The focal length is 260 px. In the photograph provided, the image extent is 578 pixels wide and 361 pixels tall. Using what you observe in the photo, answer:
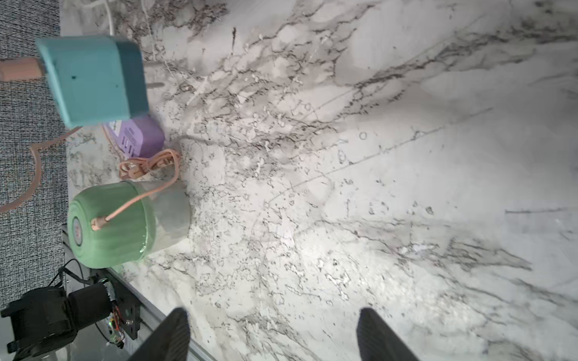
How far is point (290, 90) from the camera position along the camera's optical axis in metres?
0.235

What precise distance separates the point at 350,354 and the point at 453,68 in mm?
216

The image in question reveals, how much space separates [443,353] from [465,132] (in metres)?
0.138

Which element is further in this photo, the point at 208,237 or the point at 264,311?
the point at 208,237

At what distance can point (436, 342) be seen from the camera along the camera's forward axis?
187 millimetres

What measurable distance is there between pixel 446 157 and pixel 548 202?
0.053 metres

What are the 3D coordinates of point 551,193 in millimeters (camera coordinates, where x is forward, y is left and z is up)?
(150, -142, -7)

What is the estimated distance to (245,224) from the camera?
281 millimetres

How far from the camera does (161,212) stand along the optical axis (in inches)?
11.53

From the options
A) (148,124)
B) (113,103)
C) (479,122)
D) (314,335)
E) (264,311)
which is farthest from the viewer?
(148,124)

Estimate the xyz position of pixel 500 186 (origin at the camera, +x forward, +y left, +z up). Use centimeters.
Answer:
(16.1, -12.4, -0.3)

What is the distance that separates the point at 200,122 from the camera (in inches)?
12.16

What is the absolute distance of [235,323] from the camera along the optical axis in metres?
0.302

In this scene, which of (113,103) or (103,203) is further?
(103,203)

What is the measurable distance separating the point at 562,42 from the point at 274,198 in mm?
209

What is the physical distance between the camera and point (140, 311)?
441 mm

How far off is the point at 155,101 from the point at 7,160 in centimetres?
51.4

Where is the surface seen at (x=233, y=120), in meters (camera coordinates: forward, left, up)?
(0.278, 0.061, 0.061)

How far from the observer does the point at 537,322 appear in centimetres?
15.7

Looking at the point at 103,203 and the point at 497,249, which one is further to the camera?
the point at 103,203

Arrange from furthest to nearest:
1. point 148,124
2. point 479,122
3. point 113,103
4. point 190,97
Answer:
point 148,124, point 190,97, point 479,122, point 113,103

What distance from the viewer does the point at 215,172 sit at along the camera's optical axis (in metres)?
0.300

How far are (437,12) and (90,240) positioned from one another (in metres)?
0.337
